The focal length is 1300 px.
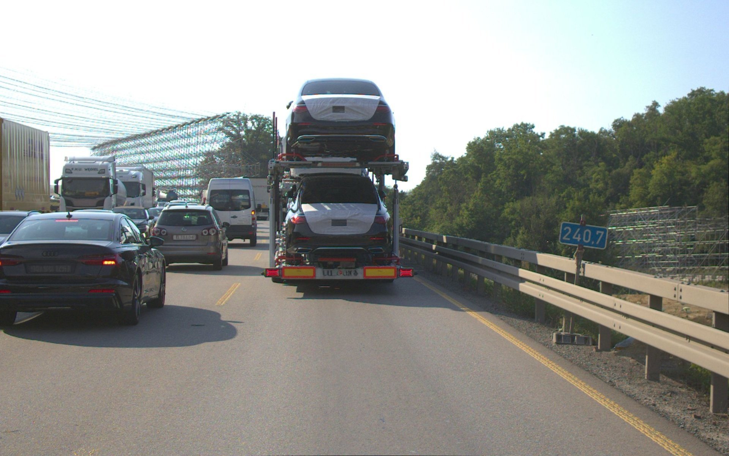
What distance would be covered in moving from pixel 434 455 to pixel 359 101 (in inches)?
541

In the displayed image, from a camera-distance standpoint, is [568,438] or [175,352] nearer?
[568,438]

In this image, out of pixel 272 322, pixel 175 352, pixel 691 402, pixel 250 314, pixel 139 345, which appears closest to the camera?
pixel 691 402

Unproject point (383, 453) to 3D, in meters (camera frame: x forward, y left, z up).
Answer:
(8.28, -0.14, -1.45)

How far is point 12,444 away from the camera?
8.34m

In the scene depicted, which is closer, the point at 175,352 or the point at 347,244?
the point at 175,352

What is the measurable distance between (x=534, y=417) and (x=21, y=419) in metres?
3.73

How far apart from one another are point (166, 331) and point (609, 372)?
5.74 meters

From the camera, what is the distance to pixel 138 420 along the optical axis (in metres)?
9.28

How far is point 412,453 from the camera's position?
8.27m

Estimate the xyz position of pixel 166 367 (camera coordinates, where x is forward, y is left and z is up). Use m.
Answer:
(12.42, 1.86, -1.36)

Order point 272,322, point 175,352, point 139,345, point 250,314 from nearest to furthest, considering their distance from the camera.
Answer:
point 175,352 < point 139,345 < point 272,322 < point 250,314

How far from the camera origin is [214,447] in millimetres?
8368

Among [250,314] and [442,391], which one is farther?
[250,314]

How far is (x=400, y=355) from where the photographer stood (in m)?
13.4

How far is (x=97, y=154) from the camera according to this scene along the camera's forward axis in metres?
63.3

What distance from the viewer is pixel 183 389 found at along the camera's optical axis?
11019mm

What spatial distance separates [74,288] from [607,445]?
27.1 ft

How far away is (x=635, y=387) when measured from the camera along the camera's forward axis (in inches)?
462

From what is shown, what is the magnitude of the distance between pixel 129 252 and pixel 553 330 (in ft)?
17.8

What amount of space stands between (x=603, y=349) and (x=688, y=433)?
218 inches

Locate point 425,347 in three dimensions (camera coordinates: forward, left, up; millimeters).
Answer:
(14303, -696, -1348)

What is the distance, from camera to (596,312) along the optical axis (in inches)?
537
